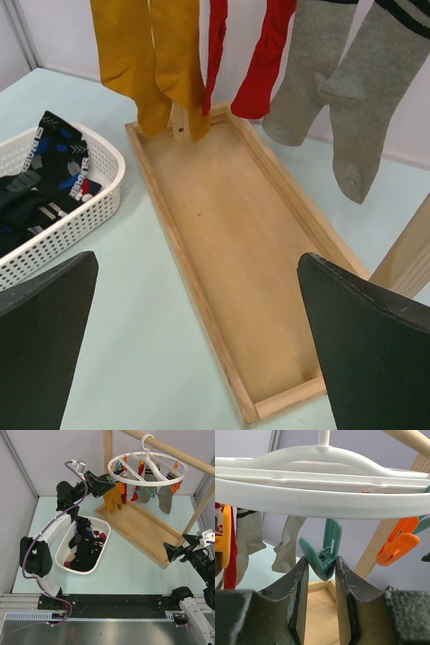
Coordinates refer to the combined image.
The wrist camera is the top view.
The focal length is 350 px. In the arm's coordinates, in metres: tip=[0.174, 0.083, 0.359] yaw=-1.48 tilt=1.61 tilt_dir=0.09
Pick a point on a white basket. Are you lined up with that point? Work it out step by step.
White basket: pixel (61, 237)
Where the gripper would land, going straight down: (206, 424)
Offset right in the picture ≈ -0.216 m
Offset up in the picture ≈ 0.240 m
Picture right, in the arm's axes = (cos(yaw), sin(yaw)) = (cos(-1.48), sin(-1.48)) = (0.091, -0.996)
Picture up, in the arm's axes = (-sin(yaw), cos(yaw)) = (0.996, 0.091)
Move = offset right × picture right + offset up × picture up = -0.216 × (0.091, -0.996) + 0.240 × (0.996, 0.091) = (0.219, 0.237) m
New position = tip + move = (0.174, 0.083) + (0.219, 0.237) = (0.393, 0.320) m
Length of the move = √(0.219² + 0.237²) = 0.323 m
Lined up (within 0.02 m)? 0.323 ≥ 0.02, so no
